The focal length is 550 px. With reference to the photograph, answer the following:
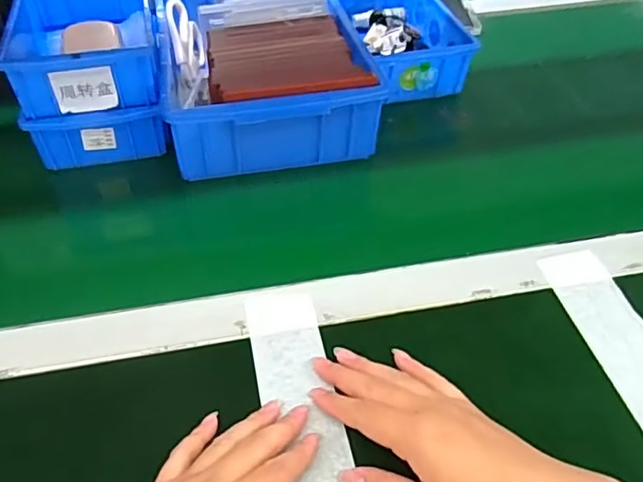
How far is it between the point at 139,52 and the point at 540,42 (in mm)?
874

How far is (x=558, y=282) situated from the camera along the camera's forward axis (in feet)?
1.499

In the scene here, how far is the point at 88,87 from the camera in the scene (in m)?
0.474

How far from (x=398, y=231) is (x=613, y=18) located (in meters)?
0.558

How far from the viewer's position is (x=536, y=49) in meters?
1.100

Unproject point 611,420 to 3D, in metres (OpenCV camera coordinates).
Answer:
(0.185, 0.115, 0.386)

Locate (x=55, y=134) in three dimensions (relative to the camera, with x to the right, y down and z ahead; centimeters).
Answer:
(-25.2, -10.1, 49.3)

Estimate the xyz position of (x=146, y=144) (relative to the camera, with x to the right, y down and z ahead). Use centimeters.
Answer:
(-17.9, -9.8, 54.0)

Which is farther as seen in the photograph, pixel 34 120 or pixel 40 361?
pixel 34 120

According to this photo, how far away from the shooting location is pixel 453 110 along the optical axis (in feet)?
2.156

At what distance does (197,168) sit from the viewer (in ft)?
1.681

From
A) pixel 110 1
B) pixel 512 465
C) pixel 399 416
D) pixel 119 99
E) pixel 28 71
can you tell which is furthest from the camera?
pixel 110 1

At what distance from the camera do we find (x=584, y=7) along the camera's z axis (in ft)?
3.256

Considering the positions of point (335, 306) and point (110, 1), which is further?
point (110, 1)

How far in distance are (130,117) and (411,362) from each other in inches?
13.13

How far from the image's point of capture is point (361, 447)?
358 millimetres

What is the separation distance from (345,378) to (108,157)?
0.327 m

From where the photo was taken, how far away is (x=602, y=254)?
476mm

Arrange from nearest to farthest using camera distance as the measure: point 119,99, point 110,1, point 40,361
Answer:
1. point 40,361
2. point 119,99
3. point 110,1

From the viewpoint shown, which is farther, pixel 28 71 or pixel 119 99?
pixel 119 99

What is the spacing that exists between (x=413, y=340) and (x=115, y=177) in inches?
13.68

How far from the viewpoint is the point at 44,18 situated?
58.0cm
